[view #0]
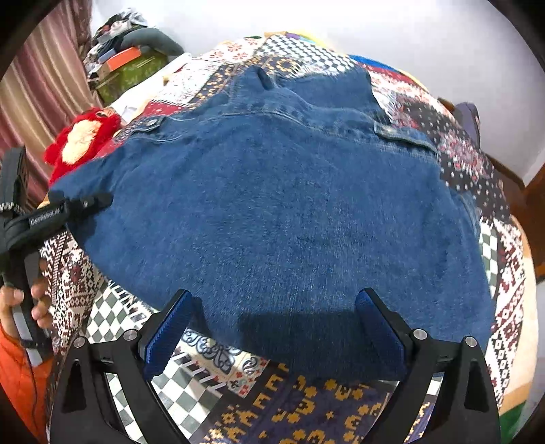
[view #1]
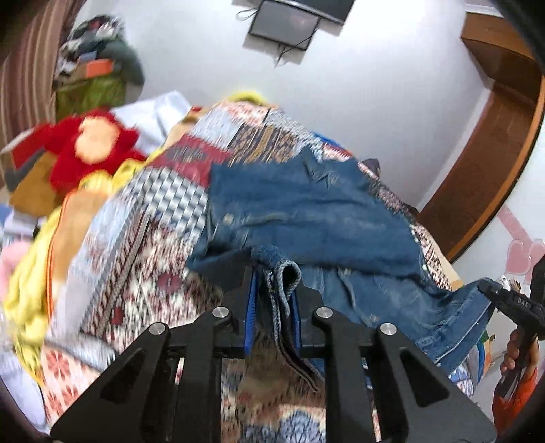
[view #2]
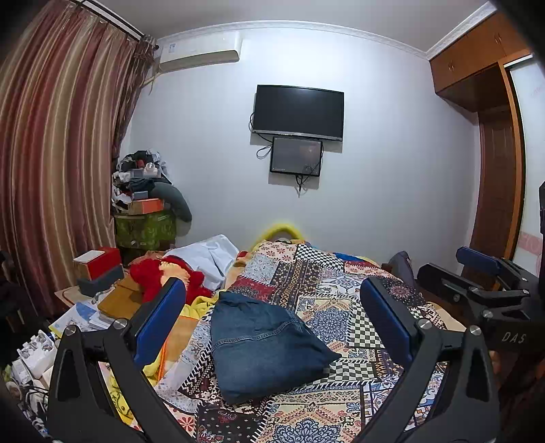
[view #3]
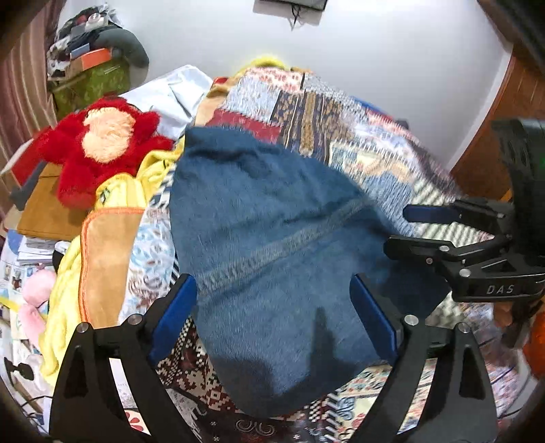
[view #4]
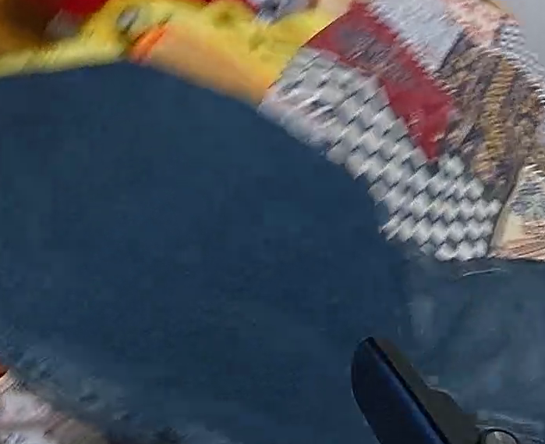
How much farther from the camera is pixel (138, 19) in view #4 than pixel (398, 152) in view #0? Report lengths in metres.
0.158 m

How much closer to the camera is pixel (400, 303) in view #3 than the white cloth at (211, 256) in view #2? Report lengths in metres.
0.910 m

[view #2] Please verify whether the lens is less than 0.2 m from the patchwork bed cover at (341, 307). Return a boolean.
false

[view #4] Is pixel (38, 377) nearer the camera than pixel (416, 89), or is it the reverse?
pixel (38, 377)

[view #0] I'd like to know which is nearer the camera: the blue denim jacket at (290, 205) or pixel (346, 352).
pixel (346, 352)

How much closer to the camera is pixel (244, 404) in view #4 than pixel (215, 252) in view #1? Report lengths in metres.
0.079 m

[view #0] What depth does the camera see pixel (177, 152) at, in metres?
0.182 m

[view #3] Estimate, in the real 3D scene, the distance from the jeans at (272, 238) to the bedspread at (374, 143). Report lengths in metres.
0.346 m

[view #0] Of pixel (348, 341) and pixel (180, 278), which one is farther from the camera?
pixel (180, 278)

